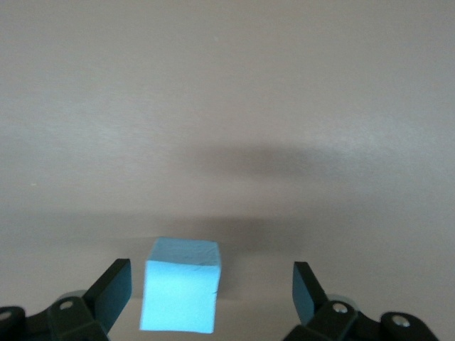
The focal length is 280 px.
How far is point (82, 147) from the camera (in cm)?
25.7
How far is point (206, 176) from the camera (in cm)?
27.0
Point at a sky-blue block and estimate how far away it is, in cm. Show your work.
Pixel: (182, 266)
Endpoints: (144, 282), (216, 289)
Size in pixels = √((216 − 144)² + (289 − 282)²) = 72 px
Physical size ≈ 5.7 cm
Distance = focal length × physical size / size in pixels = 280 × 5.7 / 72 = 22.2 cm
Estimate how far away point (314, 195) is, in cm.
28.2
